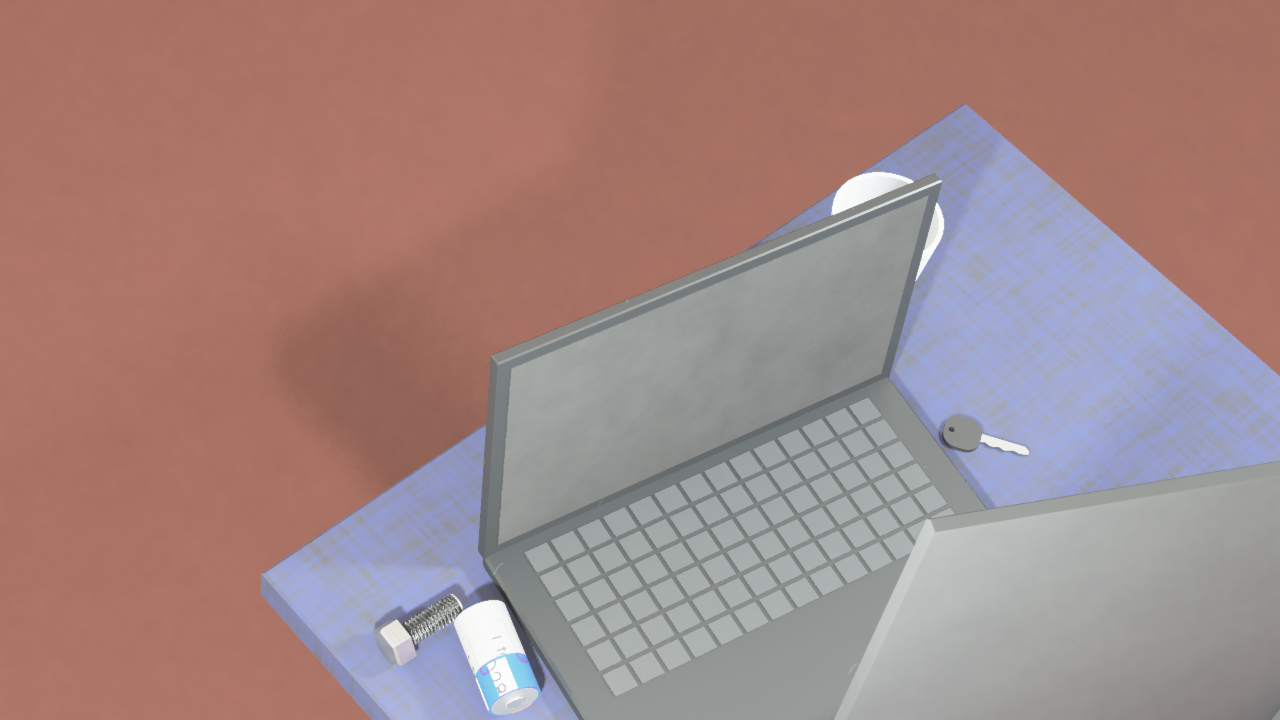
The battery near column 497, row 658 or the spot at pixel column 574, row 306: which one is nearer the camera? Answer in a sentence.
Between the battery near column 497, row 658 and the spot at pixel column 574, row 306, the one closer to the camera is the battery near column 497, row 658.
Less than 100 centimeters from the camera: is that where the spot at pixel column 740, row 397 is?
No
So how far away from us is the bolt near column 415, row 630 in this picture? Answer in a sentence.
Along the camera's viewing axis, the bolt near column 415, row 630 is 142 centimeters out.
Tell me the distance between the camera and the spot at pixel column 415, row 609. Answer in a sentence.
From the lens, the spot at pixel column 415, row 609 is about 145 centimeters away.
Distance from camera to the key near column 973, row 437: does it exceed 300 centimeters?
No
Along the viewing direction, how far away is the spot at pixel column 729, row 405? Answer in a sentence.
Measured from the camera, the spot at pixel column 729, row 405 is 149 centimeters away.
How far away from the viewer does the laptop near column 719, row 477 sit? Answer in a sentence.
The distance from the camera to the laptop near column 719, row 477 is 152 centimeters.
